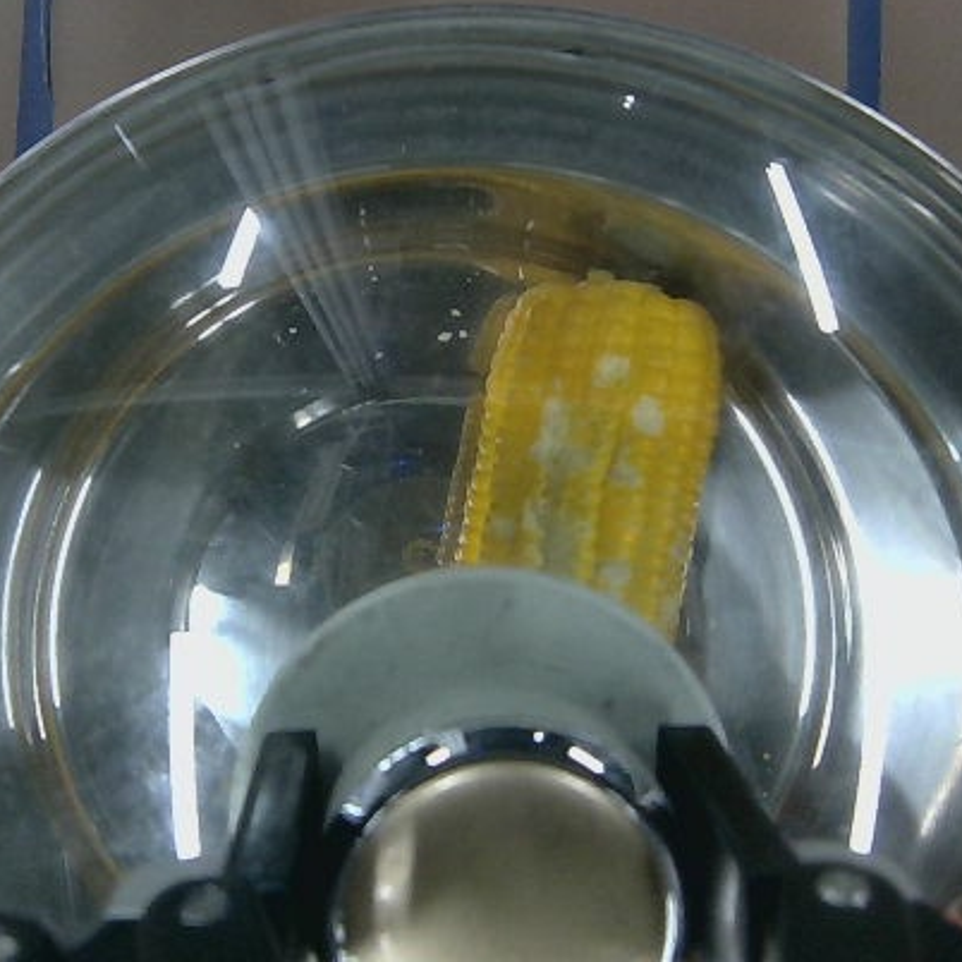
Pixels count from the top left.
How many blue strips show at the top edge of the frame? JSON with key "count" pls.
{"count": 2}
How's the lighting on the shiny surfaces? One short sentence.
Bright overhead light leaves strong white glare streaks on them.
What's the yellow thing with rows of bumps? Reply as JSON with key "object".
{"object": "corn cob"}
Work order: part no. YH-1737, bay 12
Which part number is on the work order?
YH-1737
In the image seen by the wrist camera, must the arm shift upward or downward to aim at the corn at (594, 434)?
up
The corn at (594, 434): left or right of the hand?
right
